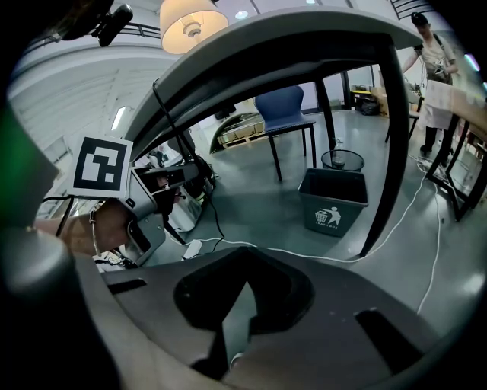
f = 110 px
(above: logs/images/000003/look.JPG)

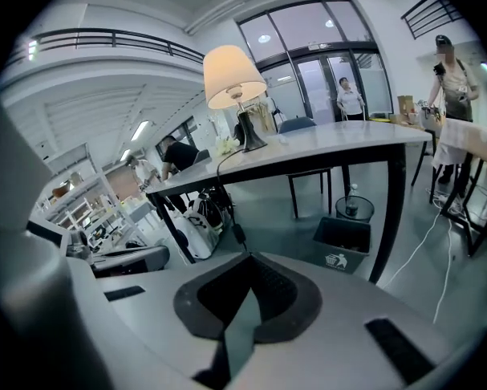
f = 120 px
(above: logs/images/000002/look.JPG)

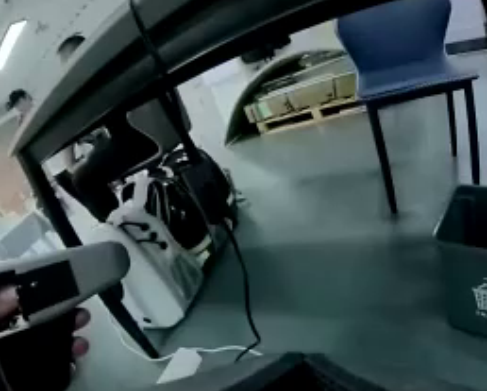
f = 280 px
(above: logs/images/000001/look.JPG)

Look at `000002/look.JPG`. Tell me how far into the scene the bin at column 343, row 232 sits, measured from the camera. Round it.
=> 20 inches.
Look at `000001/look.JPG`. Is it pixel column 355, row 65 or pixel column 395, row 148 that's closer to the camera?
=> Pixel column 355, row 65.
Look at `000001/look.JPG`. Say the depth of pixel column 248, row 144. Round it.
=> 100 inches.
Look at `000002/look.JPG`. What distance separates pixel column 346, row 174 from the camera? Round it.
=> 25 inches.
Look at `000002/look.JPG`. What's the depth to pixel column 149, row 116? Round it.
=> 114 inches.
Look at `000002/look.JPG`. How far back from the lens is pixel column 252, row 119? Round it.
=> 112 inches.
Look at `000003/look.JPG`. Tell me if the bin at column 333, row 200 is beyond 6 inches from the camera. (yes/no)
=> Yes.
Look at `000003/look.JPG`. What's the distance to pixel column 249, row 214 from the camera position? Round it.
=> 33 inches.
